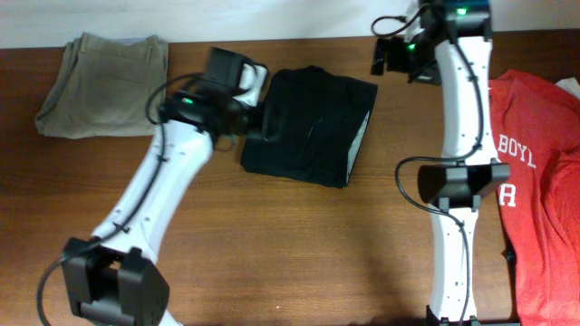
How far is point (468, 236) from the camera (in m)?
0.661
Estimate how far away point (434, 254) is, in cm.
70.2
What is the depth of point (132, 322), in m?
0.451
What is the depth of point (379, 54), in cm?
76.9
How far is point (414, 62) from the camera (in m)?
0.726
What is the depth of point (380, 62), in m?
0.773
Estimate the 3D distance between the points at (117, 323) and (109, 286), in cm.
4.1
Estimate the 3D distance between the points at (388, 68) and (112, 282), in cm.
56.7
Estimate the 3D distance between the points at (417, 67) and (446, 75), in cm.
13.0
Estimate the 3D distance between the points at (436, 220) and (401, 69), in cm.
27.8
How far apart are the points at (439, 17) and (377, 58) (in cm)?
18.7
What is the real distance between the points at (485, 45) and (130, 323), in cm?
57.8
